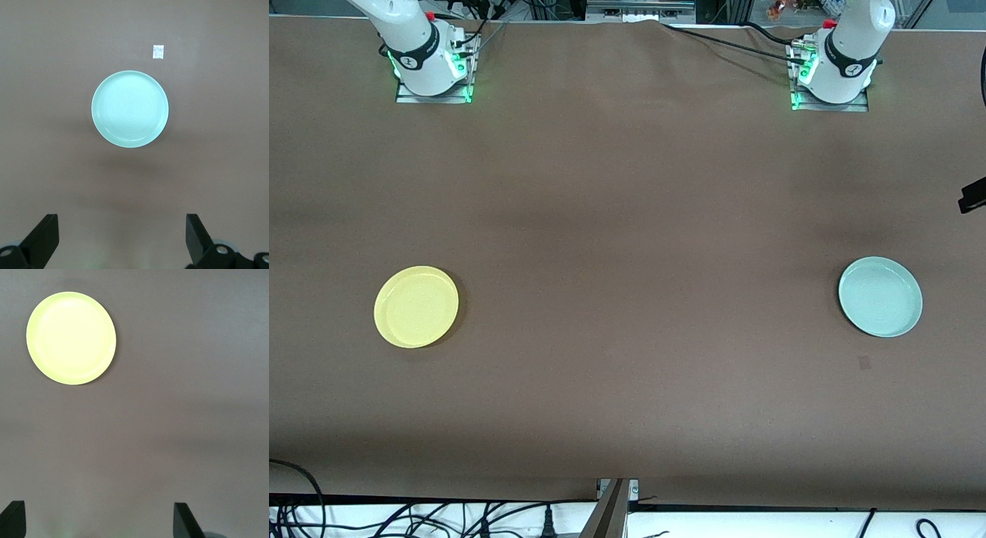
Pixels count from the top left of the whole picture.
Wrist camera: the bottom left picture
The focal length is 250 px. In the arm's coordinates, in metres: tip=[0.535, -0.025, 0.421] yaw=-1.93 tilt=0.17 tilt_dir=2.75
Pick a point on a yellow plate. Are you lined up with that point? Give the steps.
Yellow plate: at (71, 338)
Going straight down, the gripper lands at: (113, 390)
Error right in the image ≈ -0.088 m
Error up in the image ≈ 0.114 m
Image right, in the arm's axes = (cos(yaw), sin(yaw)) = (cos(-1.93), sin(-1.93)) = (-0.352, -0.936)
Image up, in the arm's axes = (-sin(yaw), cos(yaw)) = (0.936, -0.352)
Move = error right × image right + error up × image up = -0.088 × (-0.352, -0.936) + 0.114 × (0.936, -0.352) = (0.138, 0.042) m
Goal = tip + move = (0.535, -0.025) + (0.138, 0.042) = (0.673, 0.017) m
Length of the move = √(0.138² + 0.042²) = 0.144 m
Lined up (within 0.02 m)? 0.144 ≥ 0.02, so no
